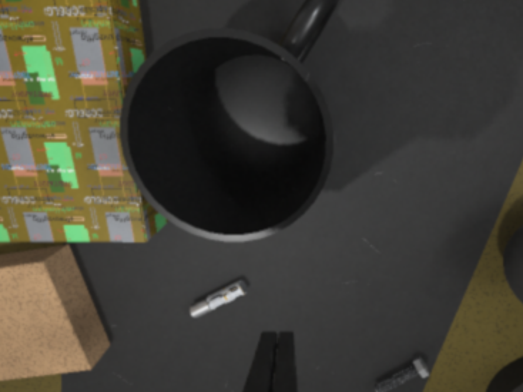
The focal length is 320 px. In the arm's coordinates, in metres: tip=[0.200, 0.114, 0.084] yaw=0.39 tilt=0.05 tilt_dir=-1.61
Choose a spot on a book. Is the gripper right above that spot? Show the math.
Book: pixel (39, 10)
Going straight down, the gripper lands at: (292, 228)
Offset right in the image ≈ -0.125 m
Offset up in the image ≈ 0.132 m
Image right, in the arm's axes = (cos(yaw), sin(yaw)) = (cos(0.39), sin(0.39)) = (0.925, 0.380)
Image up, in the arm's axes = (-sin(yaw), cos(yaw)) = (-0.380, 0.925)
Move = offset right * image right + offset up * image up = -0.125 * (0.925, 0.380) + 0.132 * (-0.380, 0.925) = (-0.166, 0.075) m
Target = tip + move = (0.200, 0.114) + (-0.166, 0.075) = (0.034, 0.189) m
Length of the move = sqrt((-0.166)^2 + 0.075^2) = 0.182 m
Lined up (within 0.02 m)? 0.182 >= 0.02, so no
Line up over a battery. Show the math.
Battery: pixel (218, 298)
Going straight down, the gripper lands at: (292, 228)
Offset right in the image ≈ -0.053 m
Offset up in the image ≈ -0.052 m
Image right, in the arm's axes = (cos(yaw), sin(yaw)) = (cos(0.39), sin(0.39)) = (0.925, 0.380)
Image up, in the arm's axes = (-sin(yaw), cos(yaw)) = (-0.380, 0.925)
Move = offset right * image right + offset up * image up = -0.053 * (0.925, 0.380) + (-0.052) * (-0.380, 0.925) = (-0.029, -0.068) m
Target = tip + move = (0.200, 0.114) + (-0.029, -0.068) = (0.171, 0.046) m
Length of the move = sqrt((-0.029)^2 + (-0.068)^2) = 0.074 m
Lined up to begin with (within 0.02 m)? 0.074 >= 0.02, so no
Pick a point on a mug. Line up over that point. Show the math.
Mug: pixel (231, 127)
Going straight down, the gripper lands at: (292, 228)
Offset right in the image ≈ -0.037 m
Offset up in the image ≈ 0.070 m
Image right, in the arm's axes = (cos(yaw), sin(yaw)) = (cos(0.39), sin(0.39)) = (0.925, 0.380)
Image up, in the arm's axes = (-sin(yaw), cos(yaw)) = (-0.380, 0.925)
Move = offset right * image right + offset up * image up = -0.037 * (0.925, 0.380) + 0.070 * (-0.380, 0.925) = (-0.061, 0.051) m
Target = tip + move = (0.200, 0.114) + (-0.061, 0.051) = (0.139, 0.165) m
Length of the move = sqrt((-0.061)^2 + 0.051^2) = 0.080 m
Lined up to begin with (within 0.02 m)? 0.080 >= 0.02, so no
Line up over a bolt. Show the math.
Bolt: pixel (402, 375)
Going straight down, the gripper lands at: (292, 228)
Offset right in the image ≈ 0.085 m
Offset up in the image ≈ -0.120 m
Image right, in the arm's axes = (cos(yaw), sin(yaw)) = (cos(0.39), sin(0.39)) = (0.925, 0.380)
Image up, in the arm's axes = (-sin(yaw), cos(yaw)) = (-0.380, 0.925)
Move = offset right * image right + offset up * image up = 0.085 * (0.925, 0.380) + (-0.120) * (-0.380, 0.925) = (0.124, -0.079) m
Target = tip + move = (0.200, 0.114) + (0.124, -0.079) = (0.324, 0.035) m
Length of the move = sqrt(0.124^2 + (-0.079)^2) = 0.147 m
Lined up to begin with (within 0.02 m)? 0.147 >= 0.02, so no
